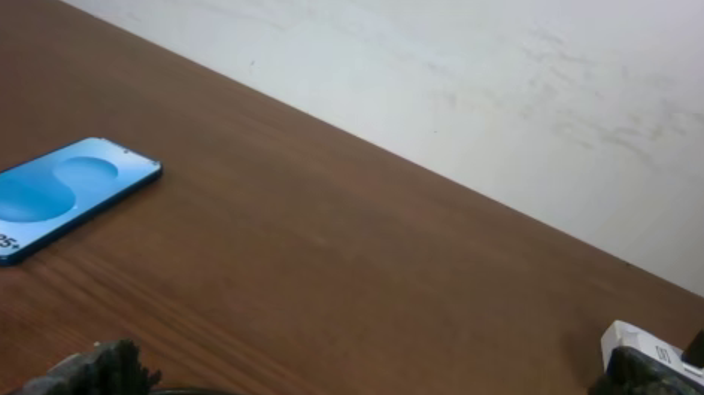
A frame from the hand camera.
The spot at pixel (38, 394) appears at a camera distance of seven centimetres.
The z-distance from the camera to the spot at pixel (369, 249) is forty-four centimetres.
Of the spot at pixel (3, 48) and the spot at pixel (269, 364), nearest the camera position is the spot at pixel (269, 364).
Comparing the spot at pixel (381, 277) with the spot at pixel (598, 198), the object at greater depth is the spot at pixel (598, 198).
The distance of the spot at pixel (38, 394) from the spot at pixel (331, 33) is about fifty-nine centimetres.
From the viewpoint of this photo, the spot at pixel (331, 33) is sixty-one centimetres away.
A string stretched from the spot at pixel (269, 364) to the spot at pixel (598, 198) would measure forty-six centimetres.
